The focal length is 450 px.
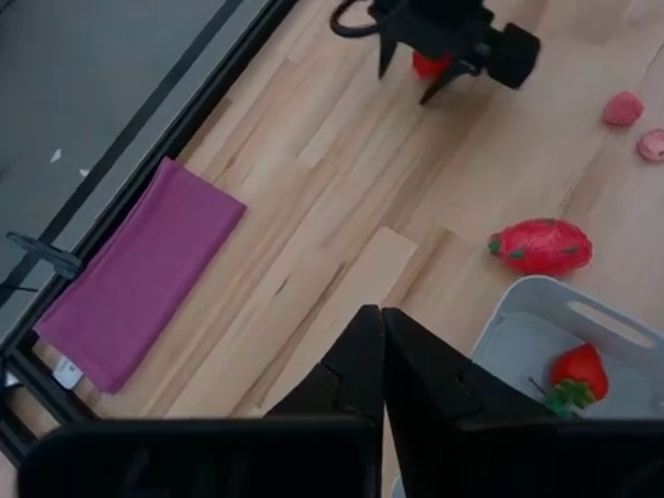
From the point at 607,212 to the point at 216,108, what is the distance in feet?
1.384

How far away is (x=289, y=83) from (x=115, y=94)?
157.8cm

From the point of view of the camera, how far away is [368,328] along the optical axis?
92mm

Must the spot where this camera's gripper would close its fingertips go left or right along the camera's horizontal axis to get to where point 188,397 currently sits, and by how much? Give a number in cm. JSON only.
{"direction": "left", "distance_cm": 14.6}

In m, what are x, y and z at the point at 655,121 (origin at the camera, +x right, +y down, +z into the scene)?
(0.298, -0.118, 0.404)

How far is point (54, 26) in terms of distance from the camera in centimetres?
201.3

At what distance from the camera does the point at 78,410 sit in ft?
1.394

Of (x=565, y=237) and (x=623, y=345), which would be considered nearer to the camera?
(x=623, y=345)

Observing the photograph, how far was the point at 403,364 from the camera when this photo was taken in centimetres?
8.0

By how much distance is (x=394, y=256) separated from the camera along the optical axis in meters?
0.419

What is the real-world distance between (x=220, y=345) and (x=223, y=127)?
0.803 feet

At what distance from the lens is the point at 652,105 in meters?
0.409

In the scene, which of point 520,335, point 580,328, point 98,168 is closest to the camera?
point 580,328

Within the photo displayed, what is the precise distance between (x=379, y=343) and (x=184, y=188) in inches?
17.43

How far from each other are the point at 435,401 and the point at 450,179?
1.285 feet

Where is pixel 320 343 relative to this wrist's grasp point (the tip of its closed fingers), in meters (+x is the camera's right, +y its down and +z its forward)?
(-0.023, 0.067, 0.300)

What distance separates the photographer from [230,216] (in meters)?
0.465

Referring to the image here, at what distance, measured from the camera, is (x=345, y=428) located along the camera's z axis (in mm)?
35

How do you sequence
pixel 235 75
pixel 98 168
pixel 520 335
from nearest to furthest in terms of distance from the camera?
pixel 520 335 → pixel 235 75 → pixel 98 168

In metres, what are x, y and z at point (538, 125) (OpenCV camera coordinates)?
(0.200, -0.120, 0.428)

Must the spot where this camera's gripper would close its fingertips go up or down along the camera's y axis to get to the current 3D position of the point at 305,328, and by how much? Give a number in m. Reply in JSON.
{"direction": "down", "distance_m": 0.054}

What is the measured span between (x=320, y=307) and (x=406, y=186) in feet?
0.476

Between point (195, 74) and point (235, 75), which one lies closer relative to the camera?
point (235, 75)

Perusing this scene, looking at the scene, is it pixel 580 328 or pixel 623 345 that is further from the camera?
pixel 580 328

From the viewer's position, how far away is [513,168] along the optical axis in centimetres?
42.1

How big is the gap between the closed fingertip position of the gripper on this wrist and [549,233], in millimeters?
292

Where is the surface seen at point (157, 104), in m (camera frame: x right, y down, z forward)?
(-0.672, -0.555, 1.729)
